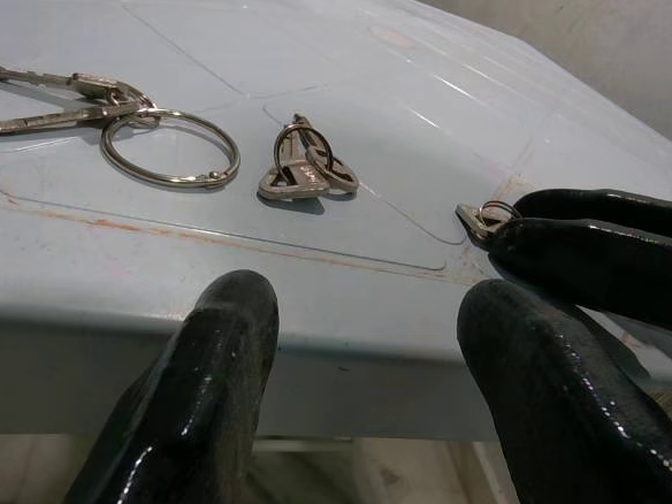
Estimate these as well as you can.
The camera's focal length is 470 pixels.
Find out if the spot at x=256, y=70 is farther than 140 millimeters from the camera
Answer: yes
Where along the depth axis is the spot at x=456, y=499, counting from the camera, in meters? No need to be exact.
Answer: The camera is 0.90 meters from the spot at x=456, y=499.
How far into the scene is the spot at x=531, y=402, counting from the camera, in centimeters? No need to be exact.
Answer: 7 centimeters from the camera.
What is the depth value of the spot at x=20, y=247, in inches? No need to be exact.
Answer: The spot at x=20, y=247 sits about 4 inches away.
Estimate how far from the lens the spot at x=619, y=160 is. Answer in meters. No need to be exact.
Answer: It's about 0.36 meters away.
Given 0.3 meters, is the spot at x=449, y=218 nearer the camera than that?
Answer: yes
